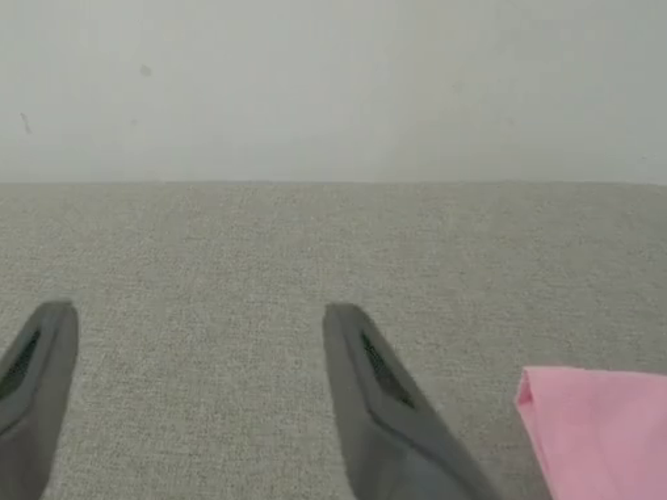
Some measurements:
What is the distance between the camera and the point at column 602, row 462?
About 230 mm

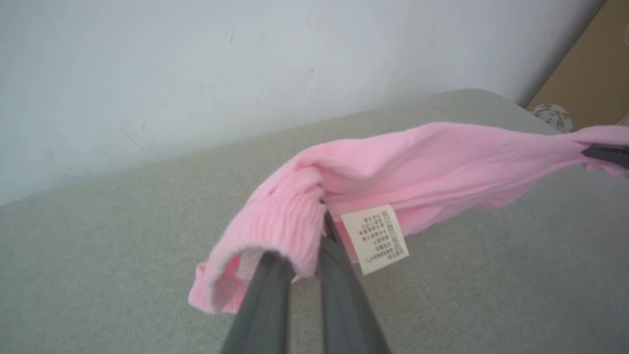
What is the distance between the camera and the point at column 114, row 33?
About 353 mm

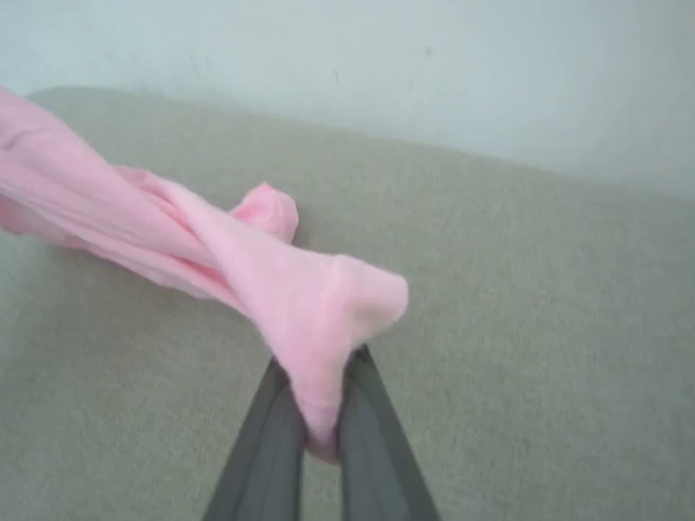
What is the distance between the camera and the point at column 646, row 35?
About 358 mm

